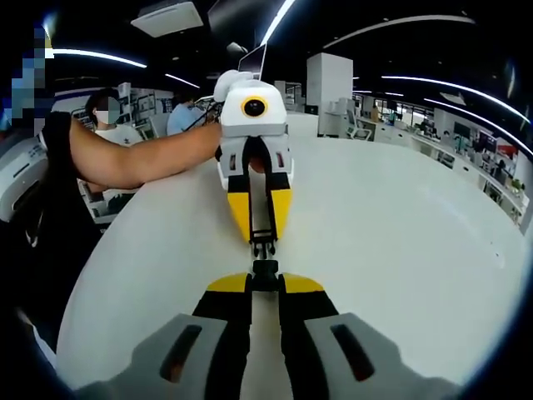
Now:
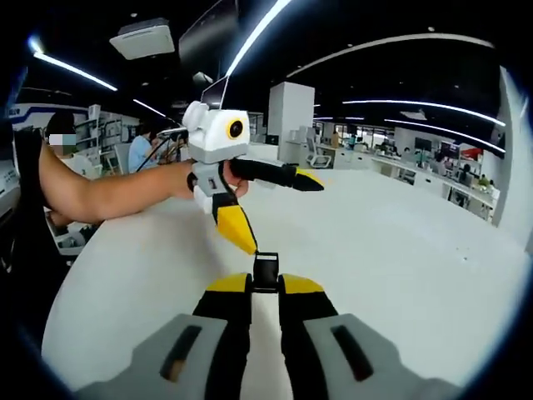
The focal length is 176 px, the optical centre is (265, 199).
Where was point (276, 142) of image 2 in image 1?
[316, 113]
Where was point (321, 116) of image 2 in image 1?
[361, 89]
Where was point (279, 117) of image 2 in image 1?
[318, 88]
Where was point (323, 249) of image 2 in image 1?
[372, 217]
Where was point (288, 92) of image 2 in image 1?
[326, 63]
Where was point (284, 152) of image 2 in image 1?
[324, 123]
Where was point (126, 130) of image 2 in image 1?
[160, 103]
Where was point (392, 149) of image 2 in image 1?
[432, 130]
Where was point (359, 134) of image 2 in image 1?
[399, 111]
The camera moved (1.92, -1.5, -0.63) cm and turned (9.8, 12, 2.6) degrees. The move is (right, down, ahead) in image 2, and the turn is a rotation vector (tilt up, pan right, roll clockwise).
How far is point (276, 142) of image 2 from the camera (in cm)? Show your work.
Same point in image 1: (316, 113)
Lens distortion: too large to triangulate
Depth by eye ≈ 476.4 cm
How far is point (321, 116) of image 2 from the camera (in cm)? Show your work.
Same point in image 1: (361, 89)
Lens distortion: too large to triangulate
Depth by eye ≈ 526.3 cm
